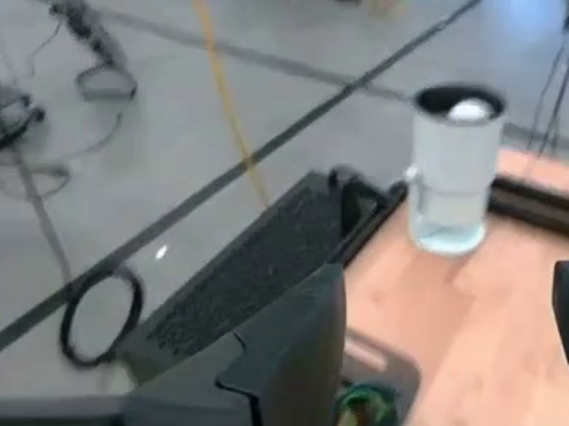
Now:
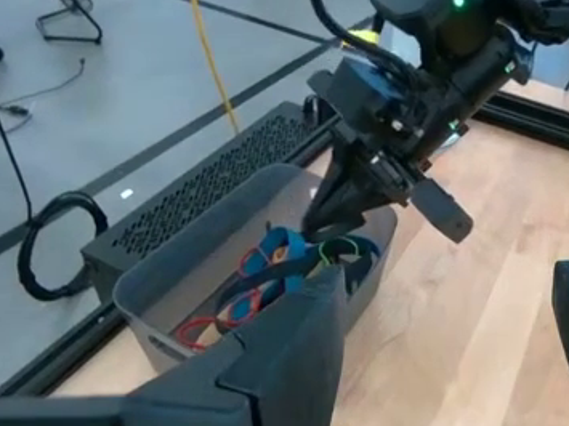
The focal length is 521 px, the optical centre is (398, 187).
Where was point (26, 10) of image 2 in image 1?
[66, 68]
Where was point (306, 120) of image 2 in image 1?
[332, 193]
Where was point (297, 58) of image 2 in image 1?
[322, 104]
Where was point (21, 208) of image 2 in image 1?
[59, 272]
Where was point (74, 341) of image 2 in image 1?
out of view
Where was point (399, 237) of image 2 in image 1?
[426, 368]
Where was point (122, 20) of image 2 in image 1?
[155, 73]
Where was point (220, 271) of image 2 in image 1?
hidden
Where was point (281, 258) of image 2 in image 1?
hidden
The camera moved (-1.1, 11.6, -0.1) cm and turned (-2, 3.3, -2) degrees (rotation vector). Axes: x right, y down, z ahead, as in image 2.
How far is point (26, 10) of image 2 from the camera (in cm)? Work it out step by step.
In image 1: (66, 68)
Lens distortion: small
Corrected for the turn = (66, 68) rotated by (2, -3.3, 2) degrees = (24, 31)
Shift in y = 31 - 10 = 21 px
Pixels from centre = 31 - 187 = -156 px
Depth = (focal length * move down - pixels from centre * move ahead) / shift = (521 * 11.6 - (-156) * (-0.1)) / 21 = (6043.6 - 15.6) / 21 = 6028 / 21 = 287.0 cm
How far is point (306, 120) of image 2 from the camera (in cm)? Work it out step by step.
In image 1: (332, 193)
Lens distortion: small
Corrected for the turn = (332, 193) rotated by (2, -3.3, 2) degrees = (301, 172)
Shift in y = 172 - 120 = 52 px
Pixels from centre = 172 - 187 = -15 px
Depth = (focal length * move down - pixels from centre * move ahead) / shift = (521 * 11.6 - (-15) * (-0.1)) / 52 = (6043.6 - 1.5) / 52 = 6042.1 / 52 = 116.2 cm
